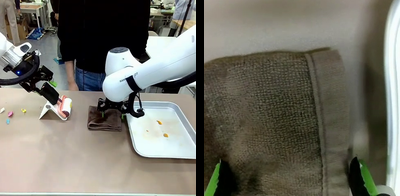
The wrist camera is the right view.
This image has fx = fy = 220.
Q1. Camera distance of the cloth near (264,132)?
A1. 13.1 centimeters.

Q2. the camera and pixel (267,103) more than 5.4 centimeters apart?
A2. Yes.

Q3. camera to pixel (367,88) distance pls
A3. 14.5 centimeters.

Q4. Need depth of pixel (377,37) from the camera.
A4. 13.6 centimeters.

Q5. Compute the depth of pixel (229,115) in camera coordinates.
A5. 13.0 centimeters.

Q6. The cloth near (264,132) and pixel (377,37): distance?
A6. 9.5 centimeters.

